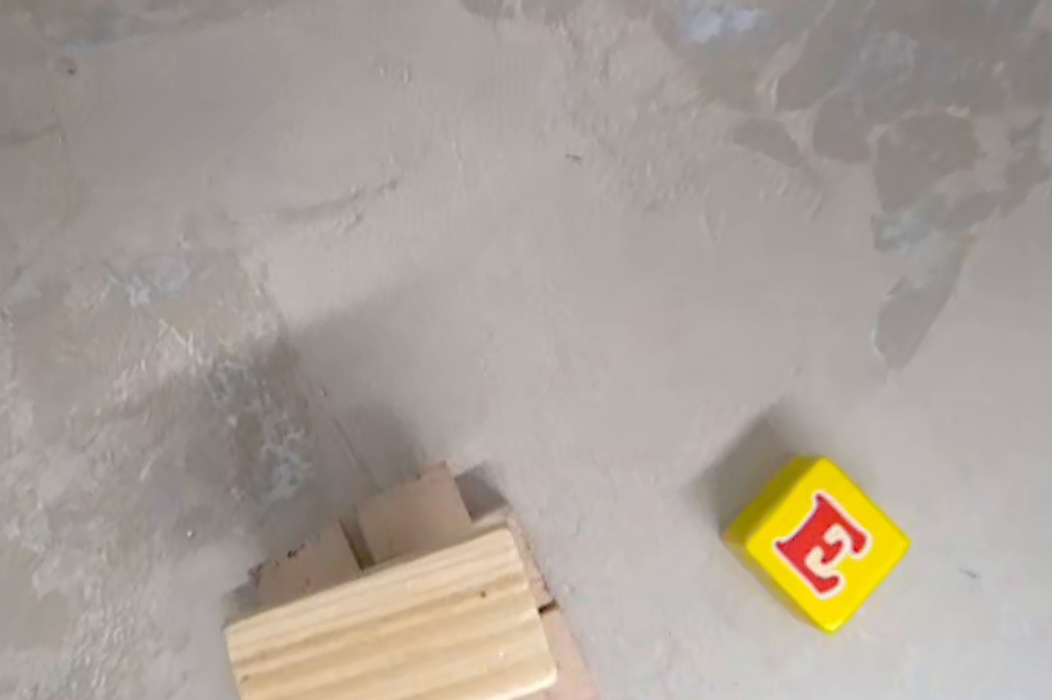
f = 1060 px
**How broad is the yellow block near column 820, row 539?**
About 33 millimeters.

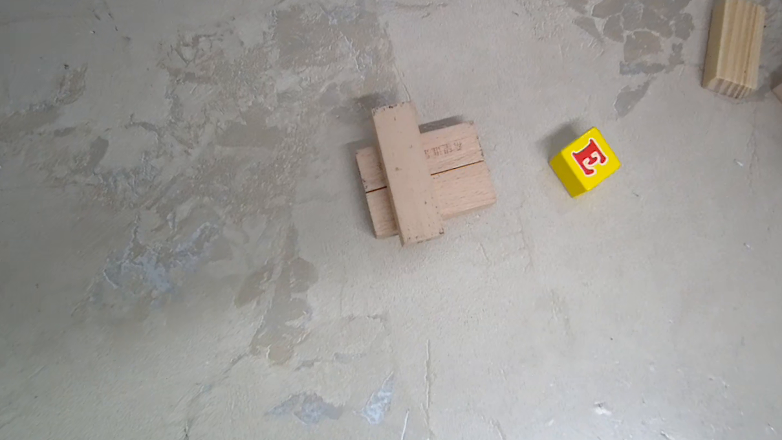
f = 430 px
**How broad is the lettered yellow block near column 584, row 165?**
About 34 millimeters.

